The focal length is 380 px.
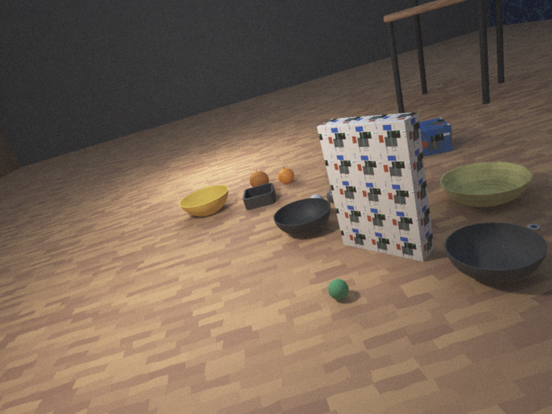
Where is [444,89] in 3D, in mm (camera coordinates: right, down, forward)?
(954, -665, 2124)

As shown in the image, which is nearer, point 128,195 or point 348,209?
point 348,209

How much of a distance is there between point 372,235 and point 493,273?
0.262m

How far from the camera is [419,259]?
30.27 inches

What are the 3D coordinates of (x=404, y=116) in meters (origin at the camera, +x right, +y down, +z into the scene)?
(0.234, -0.165, 0.682)

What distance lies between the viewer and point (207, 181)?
1.723m

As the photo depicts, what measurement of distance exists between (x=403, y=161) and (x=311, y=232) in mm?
350

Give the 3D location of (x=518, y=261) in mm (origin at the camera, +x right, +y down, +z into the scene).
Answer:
(442, 100, 683)

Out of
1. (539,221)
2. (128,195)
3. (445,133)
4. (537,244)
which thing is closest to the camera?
(537,244)

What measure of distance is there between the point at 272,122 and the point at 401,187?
78.49 inches

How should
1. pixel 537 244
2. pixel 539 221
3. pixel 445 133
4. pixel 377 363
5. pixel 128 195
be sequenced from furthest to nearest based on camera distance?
1. pixel 128 195
2. pixel 445 133
3. pixel 539 221
4. pixel 537 244
5. pixel 377 363

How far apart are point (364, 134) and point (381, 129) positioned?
0.040 metres

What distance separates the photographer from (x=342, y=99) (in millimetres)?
2713

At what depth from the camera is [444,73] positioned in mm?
2555

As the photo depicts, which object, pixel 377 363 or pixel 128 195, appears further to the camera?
pixel 128 195

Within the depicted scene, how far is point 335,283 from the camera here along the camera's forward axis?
71.5cm

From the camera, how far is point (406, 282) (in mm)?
724

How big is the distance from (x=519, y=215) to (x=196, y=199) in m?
1.020

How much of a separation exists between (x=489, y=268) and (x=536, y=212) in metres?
0.235

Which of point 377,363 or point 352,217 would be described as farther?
point 352,217

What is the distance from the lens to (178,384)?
0.642 m

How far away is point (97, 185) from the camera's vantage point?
2.277 metres

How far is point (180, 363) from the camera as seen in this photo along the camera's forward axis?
0.686 meters
